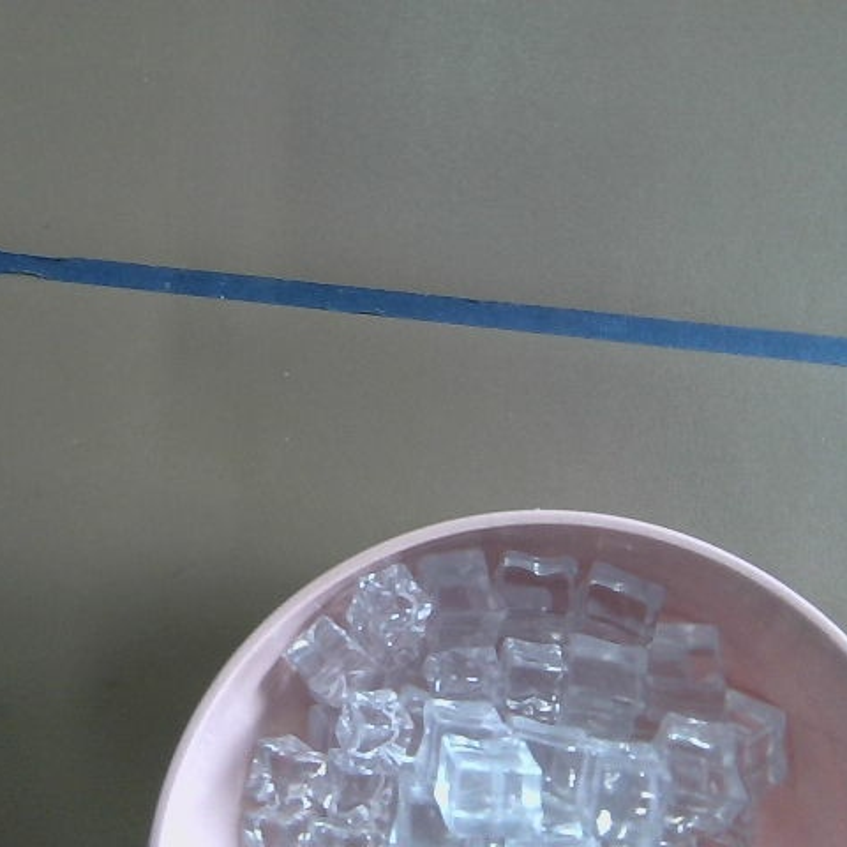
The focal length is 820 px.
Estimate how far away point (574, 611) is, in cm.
25.2
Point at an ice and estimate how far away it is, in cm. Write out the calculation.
Location: (334, 666)
Edge pixels: (310, 690), (356, 644)
Span in pixels = √((356 − 310)² + (690 − 644)²) = 65 px
Actual span ≈ 2.0 cm
Distance = focal length × actual span ÷ span in pixels = 820 × 2.0 ÷ 65 = 25.2 cm
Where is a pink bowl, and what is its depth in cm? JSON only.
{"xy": [789, 657], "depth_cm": 22.4}
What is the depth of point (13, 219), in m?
0.319
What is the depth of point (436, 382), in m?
0.304
